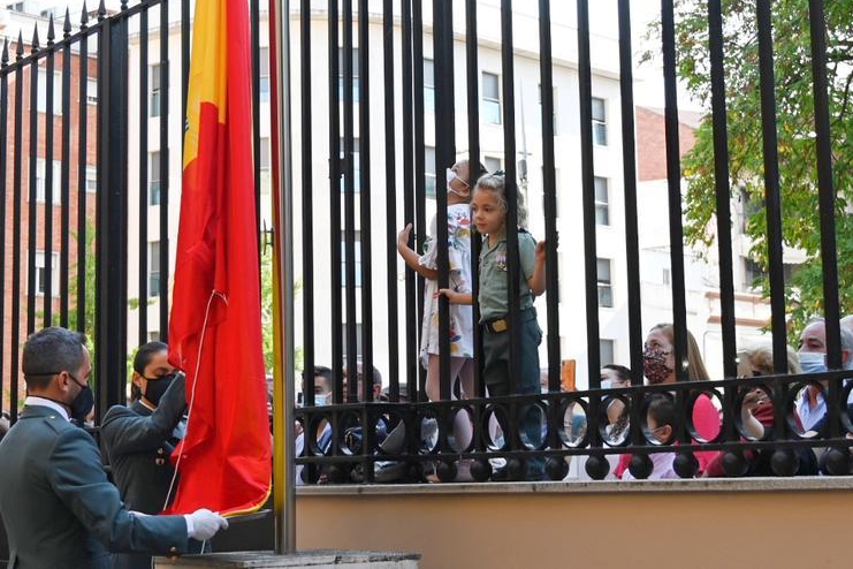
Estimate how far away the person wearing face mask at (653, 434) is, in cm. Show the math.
Opposite edges: (653, 394), (652, 480)
True size ≈ 26.4 cm
Size in pixels = √((653 - 652)² + (480 - 394)²) = 86 px
Focal length ≈ 1660 px
Depth = focal length × true size / size in pixels = 1660 × 26.4 / 86 = 509.6 cm
